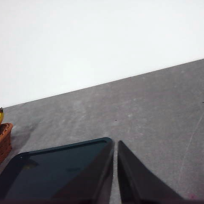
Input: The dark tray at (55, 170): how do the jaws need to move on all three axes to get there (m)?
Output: left: 0.125, down: 0.212 and forward: 0.224
